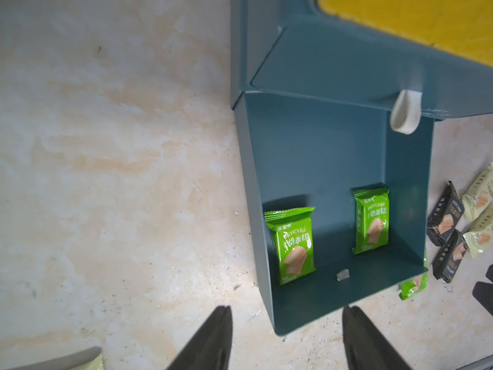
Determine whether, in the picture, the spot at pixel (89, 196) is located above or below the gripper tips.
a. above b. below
a
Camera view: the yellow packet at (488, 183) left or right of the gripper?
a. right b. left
a
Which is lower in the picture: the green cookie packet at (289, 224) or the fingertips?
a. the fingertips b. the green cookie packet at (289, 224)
a
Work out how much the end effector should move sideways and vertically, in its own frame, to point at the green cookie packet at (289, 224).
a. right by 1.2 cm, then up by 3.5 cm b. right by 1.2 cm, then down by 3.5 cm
b
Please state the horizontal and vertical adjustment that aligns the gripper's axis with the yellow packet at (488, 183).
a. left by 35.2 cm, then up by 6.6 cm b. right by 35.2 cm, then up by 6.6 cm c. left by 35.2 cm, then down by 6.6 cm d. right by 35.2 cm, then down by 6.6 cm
d
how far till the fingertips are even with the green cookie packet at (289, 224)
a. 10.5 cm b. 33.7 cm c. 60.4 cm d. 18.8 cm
a
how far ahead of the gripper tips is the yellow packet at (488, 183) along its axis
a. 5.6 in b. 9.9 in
b
